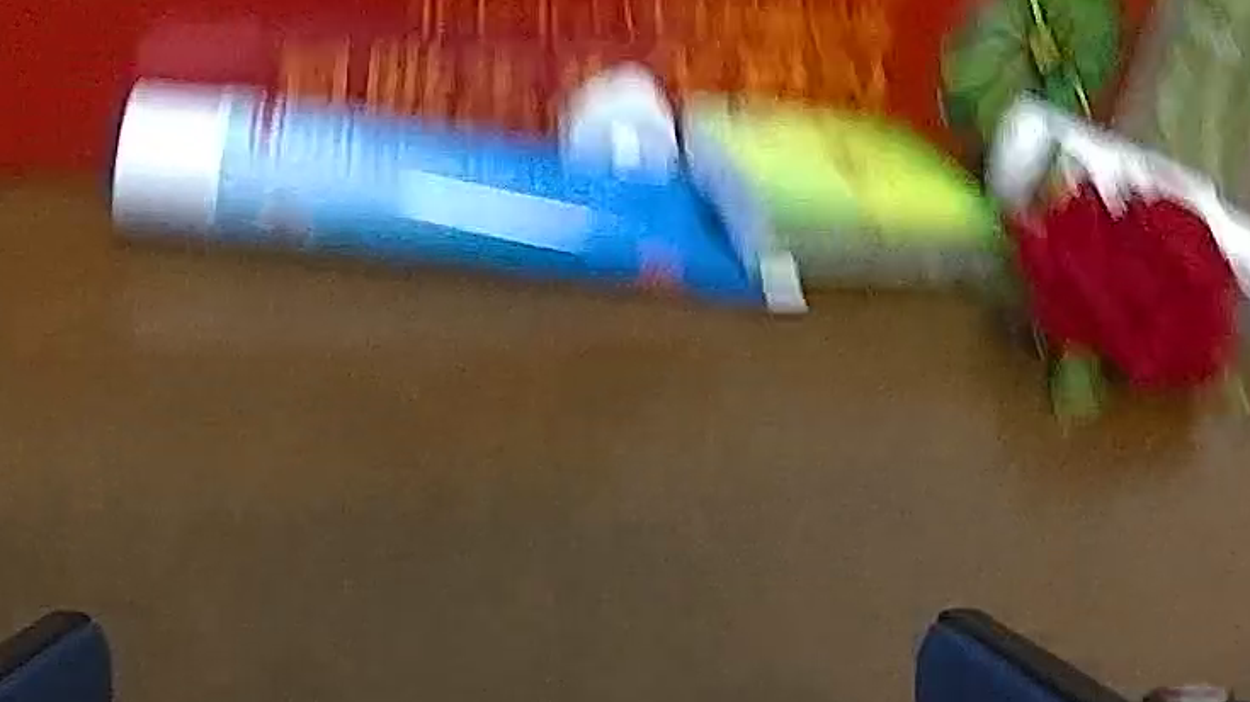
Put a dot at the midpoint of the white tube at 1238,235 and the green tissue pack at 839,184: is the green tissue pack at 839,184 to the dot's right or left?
left
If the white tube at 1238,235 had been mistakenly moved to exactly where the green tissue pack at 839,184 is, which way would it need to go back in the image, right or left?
right
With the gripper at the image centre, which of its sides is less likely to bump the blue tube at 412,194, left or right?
right
